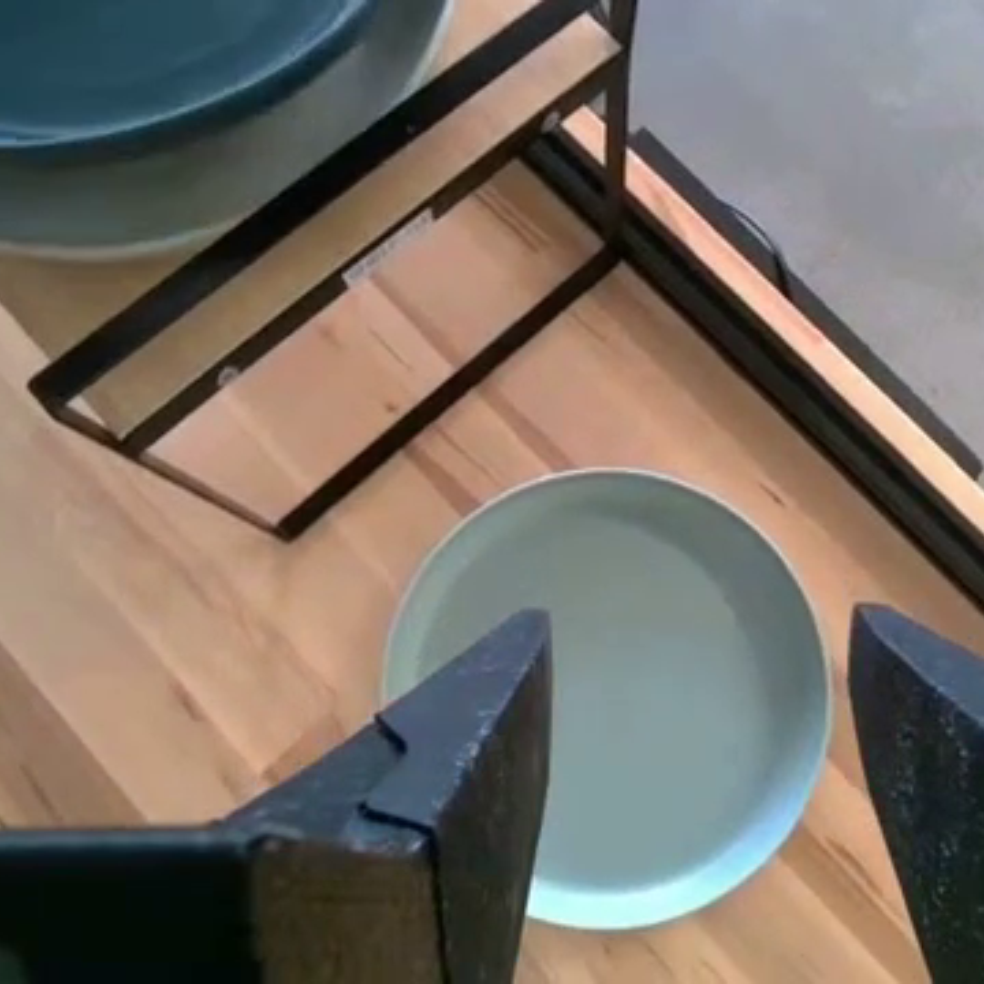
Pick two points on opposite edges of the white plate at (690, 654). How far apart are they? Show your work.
Actual size ≈ 18.8 cm
Opposite edges: (498, 498), (748, 873)
Size in pixels = √((748 - 498)² + (873 - 498)²) = 451 px
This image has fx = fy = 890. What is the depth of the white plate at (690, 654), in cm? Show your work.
Depth = focal length × actual size / size in pixels = 890 × 18.8 / 451 = 37.1 cm
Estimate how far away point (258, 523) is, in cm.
36.7
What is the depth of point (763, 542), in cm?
38.6
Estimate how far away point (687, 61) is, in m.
1.469
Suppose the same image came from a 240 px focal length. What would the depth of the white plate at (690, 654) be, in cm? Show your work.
Depth = focal length × actual size / size in pixels = 240 × 18.8 / 451 = 10.0 cm
